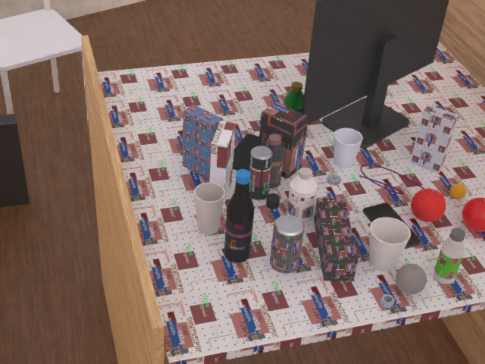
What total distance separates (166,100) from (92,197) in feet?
3.867

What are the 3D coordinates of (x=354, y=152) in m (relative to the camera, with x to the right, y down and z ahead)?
(0.290, -0.078, 1.914)

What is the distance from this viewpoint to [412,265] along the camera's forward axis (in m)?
1.591

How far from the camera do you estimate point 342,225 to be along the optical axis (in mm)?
1673

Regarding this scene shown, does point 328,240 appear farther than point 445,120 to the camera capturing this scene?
No

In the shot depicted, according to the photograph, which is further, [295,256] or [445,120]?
[445,120]

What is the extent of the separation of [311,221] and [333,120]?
433mm

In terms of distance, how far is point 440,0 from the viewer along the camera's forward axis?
2.057 m

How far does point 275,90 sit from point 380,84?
1.166 feet

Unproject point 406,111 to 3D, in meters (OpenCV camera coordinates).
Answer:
(0.486, -0.210, 2.189)

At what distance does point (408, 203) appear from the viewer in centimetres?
185.4

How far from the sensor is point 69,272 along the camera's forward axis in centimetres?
285.7

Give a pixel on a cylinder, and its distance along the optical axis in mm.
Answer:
(273, 201), 1790 mm

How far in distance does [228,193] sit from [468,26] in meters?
1.062

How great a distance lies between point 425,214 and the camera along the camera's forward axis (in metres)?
1.760

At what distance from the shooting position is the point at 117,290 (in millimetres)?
2087

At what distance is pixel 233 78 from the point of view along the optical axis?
7.465 ft

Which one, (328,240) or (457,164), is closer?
(328,240)
